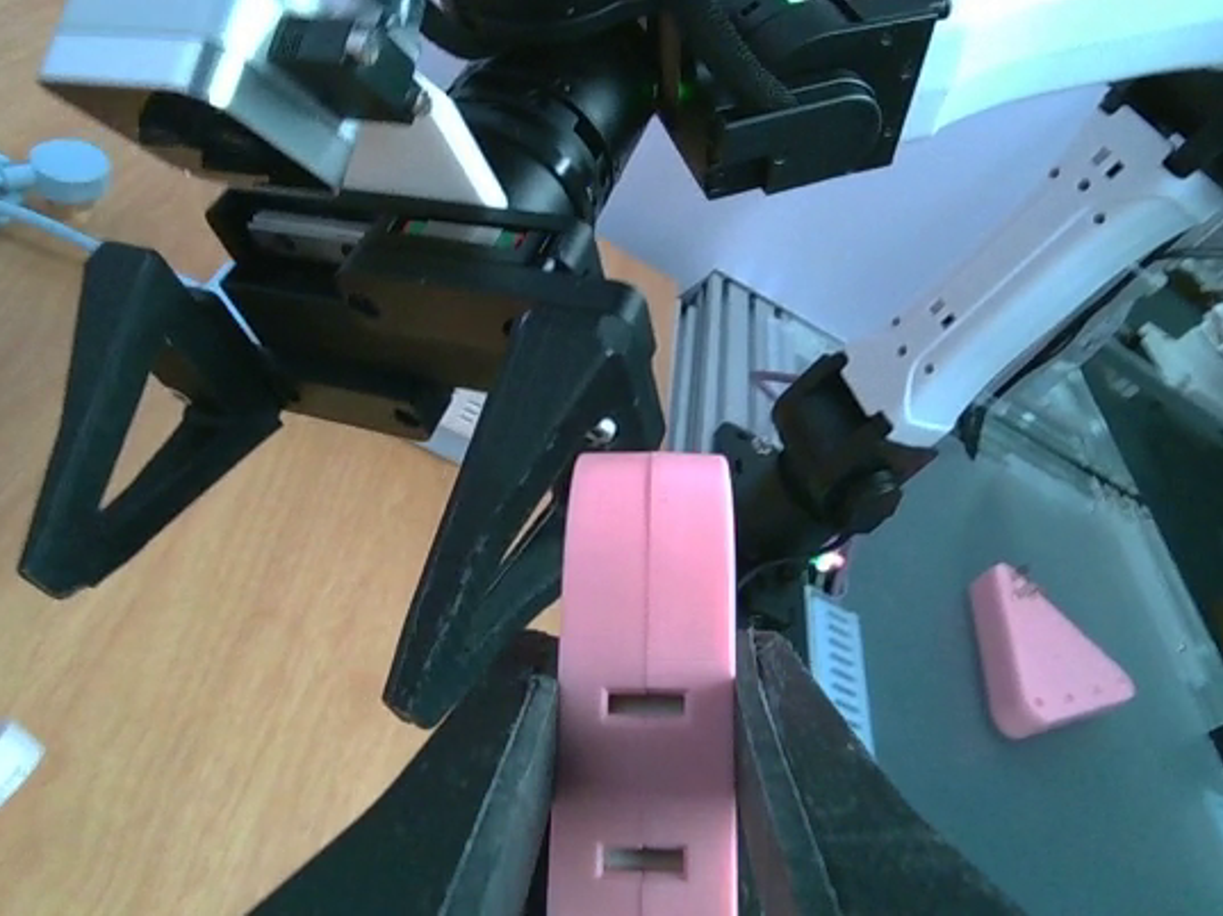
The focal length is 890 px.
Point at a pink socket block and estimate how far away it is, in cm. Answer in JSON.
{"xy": [643, 812], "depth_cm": 8.0}
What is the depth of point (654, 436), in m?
0.200
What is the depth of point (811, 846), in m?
0.056
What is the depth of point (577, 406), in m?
0.169
